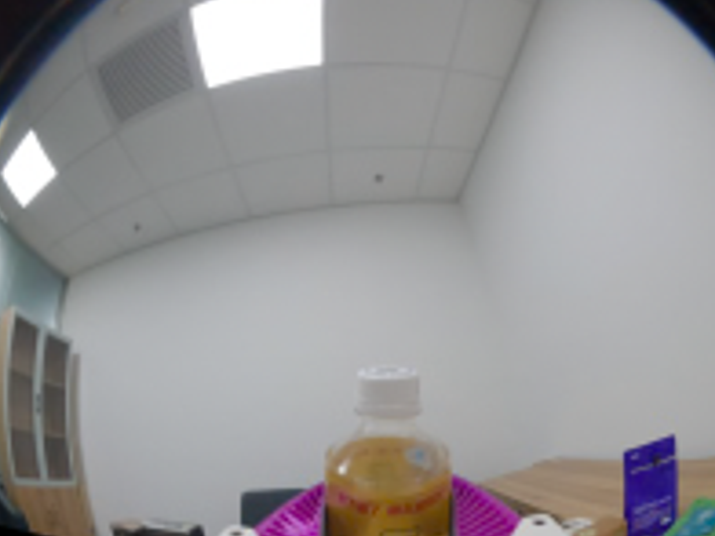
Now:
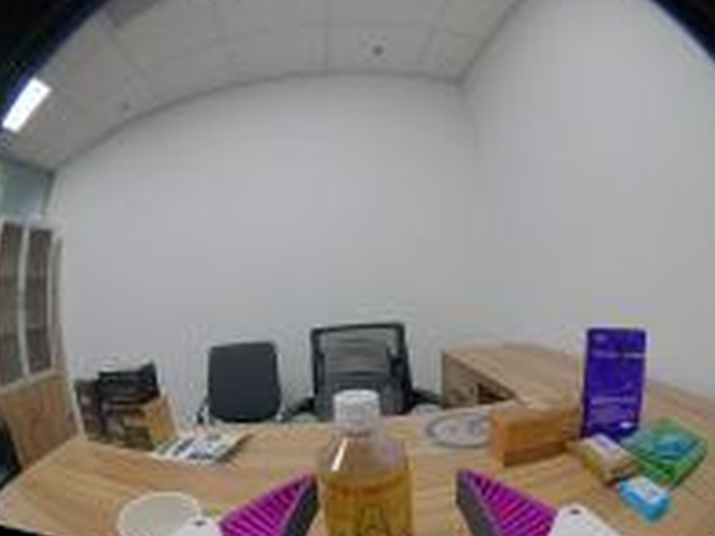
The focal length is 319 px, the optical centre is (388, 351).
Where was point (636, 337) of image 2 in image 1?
[667, 443]
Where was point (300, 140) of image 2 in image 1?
[315, 283]
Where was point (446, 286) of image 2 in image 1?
[473, 418]
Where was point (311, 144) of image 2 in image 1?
[326, 287]
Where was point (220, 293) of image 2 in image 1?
[248, 440]
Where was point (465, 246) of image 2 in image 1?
[485, 375]
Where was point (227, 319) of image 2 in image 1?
[257, 465]
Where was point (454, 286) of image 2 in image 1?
[480, 416]
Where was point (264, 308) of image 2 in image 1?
[294, 455]
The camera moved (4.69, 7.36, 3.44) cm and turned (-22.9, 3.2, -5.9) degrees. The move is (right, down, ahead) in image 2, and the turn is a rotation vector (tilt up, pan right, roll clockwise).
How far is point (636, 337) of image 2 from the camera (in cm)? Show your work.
In image 1: (667, 443)
Lens distortion: too large to triangulate
Depth by eye ~ 41.0 cm
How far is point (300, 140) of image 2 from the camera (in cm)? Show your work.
In image 1: (315, 283)
Lens distortion: too large to triangulate
Depth by eye ~ 145.0 cm
